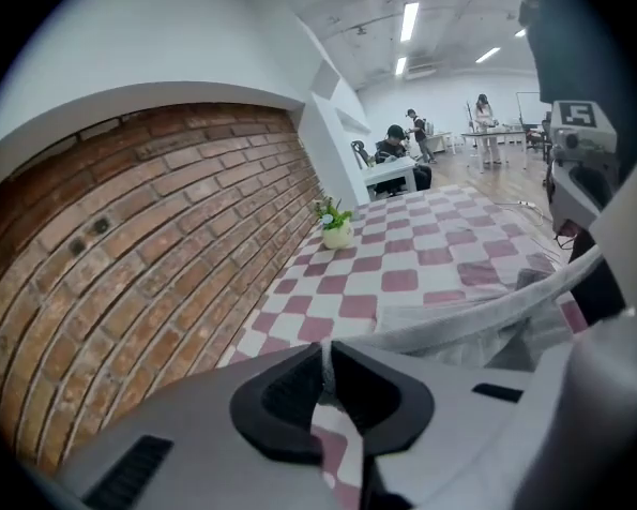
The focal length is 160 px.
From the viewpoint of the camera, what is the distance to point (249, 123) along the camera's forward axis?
0.58m

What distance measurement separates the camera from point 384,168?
148.8 centimetres

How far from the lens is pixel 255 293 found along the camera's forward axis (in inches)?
20.71

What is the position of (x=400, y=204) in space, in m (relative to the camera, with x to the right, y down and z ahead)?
(0.369, -0.232, 0.664)

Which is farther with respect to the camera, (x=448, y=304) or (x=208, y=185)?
(x=208, y=185)

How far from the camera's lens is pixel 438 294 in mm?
272

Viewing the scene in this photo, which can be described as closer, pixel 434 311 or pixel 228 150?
pixel 434 311

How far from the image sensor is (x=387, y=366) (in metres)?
0.07

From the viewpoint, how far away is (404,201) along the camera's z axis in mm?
673

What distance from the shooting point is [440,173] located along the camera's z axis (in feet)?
9.53

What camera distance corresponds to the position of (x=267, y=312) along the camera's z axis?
1.514ft

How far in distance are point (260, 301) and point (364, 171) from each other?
71.54 inches

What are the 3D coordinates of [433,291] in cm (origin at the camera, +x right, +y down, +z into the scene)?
(23.3, 7.4, 28.2)

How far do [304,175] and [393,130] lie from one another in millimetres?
1728

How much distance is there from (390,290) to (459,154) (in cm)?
601.9

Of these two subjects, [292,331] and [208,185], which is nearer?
[292,331]

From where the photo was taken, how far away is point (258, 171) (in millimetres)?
613

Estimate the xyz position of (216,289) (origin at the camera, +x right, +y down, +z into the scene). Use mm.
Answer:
(-291, 98, 415)

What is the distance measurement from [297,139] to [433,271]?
41.15 inches

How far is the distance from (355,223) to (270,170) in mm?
452

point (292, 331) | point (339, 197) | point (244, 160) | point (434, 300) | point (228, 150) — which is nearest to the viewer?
point (434, 300)

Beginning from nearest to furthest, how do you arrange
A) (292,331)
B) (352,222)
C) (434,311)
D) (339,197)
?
(434,311), (292,331), (352,222), (339,197)

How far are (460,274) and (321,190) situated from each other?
985mm
